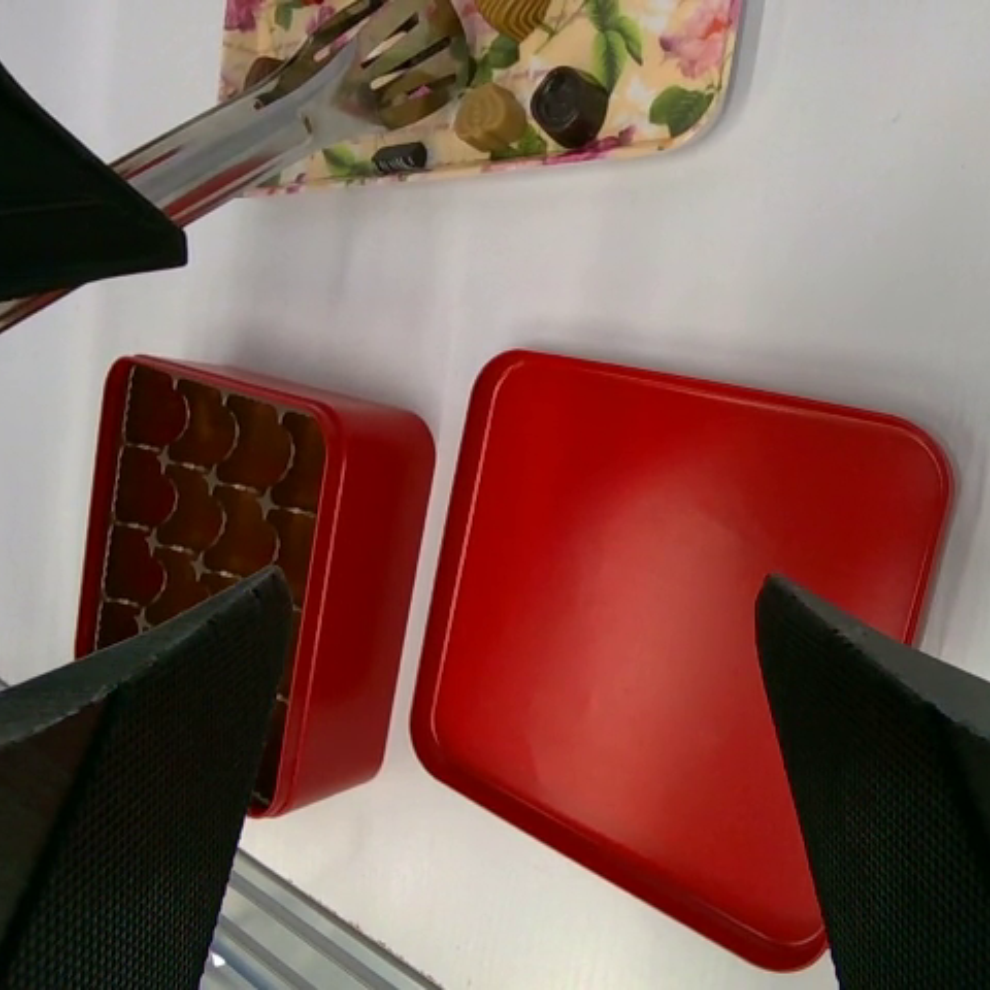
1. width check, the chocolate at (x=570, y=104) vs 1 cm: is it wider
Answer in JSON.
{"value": true}
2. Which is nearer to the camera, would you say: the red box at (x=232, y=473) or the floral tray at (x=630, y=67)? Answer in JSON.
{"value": "floral tray"}
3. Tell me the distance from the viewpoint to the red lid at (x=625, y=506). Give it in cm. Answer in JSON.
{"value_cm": 30.6}
